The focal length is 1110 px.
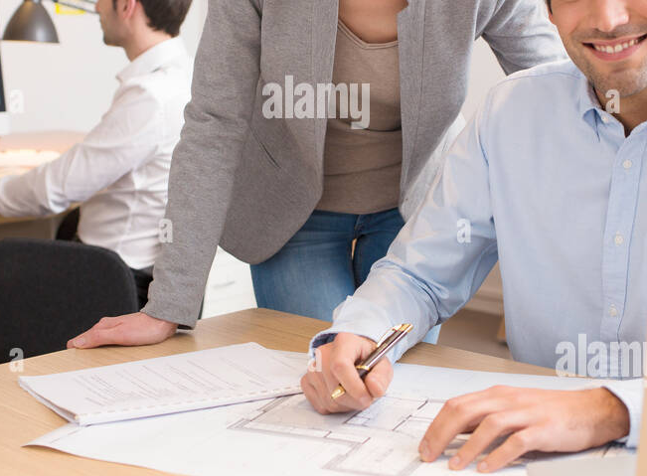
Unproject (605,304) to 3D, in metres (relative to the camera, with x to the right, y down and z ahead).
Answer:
(0.34, 0.08, 1.34)

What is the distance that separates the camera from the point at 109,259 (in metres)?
1.95

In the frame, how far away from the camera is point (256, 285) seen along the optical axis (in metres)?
1.85

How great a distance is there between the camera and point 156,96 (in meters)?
2.72

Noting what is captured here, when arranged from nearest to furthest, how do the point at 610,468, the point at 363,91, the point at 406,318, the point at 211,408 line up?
the point at 610,468 < the point at 211,408 < the point at 406,318 < the point at 363,91

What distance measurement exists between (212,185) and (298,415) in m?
0.51

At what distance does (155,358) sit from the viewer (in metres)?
1.35

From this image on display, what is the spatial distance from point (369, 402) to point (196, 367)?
26 centimetres

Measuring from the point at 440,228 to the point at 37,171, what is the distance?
1545 mm

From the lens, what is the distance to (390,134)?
1.79 meters

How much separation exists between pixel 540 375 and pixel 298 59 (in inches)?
24.7

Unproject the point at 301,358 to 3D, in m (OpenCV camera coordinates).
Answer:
(-0.03, 0.14, 1.35)

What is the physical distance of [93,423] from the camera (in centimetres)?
112

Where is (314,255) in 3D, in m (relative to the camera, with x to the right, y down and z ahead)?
(-0.01, 0.03, 1.80)

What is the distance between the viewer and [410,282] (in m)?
1.42

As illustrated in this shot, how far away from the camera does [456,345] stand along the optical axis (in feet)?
13.7

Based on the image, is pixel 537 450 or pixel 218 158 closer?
pixel 537 450

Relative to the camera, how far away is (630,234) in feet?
4.31

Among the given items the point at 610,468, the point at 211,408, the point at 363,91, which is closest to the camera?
the point at 610,468

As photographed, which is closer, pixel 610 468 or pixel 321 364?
pixel 610 468

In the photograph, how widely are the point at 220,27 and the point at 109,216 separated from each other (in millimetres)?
1246

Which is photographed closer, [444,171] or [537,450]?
[537,450]

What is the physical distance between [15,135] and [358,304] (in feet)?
10.3
